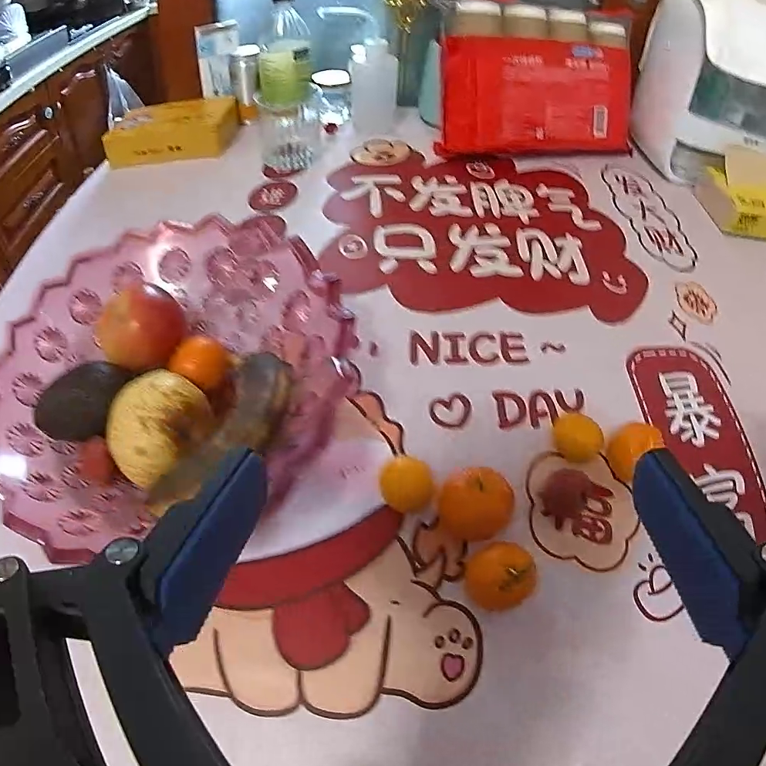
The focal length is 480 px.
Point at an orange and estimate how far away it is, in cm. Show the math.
Position in the image: (475, 498)
Endpoints: (438, 504), (514, 504)
Size in the image = 514 - 438 = 76 px
Real size ≈ 4.3 cm
Depth = focal length × real size / size in the image = 480 × 4.3 / 76 = 27.2 cm
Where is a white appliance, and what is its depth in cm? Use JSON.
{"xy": [727, 66], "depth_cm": 43.9}
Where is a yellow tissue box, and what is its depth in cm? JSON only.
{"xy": [187, 129], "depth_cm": 50.8}
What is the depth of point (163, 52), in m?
0.557
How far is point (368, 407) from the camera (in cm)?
32.3
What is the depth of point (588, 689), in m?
0.204
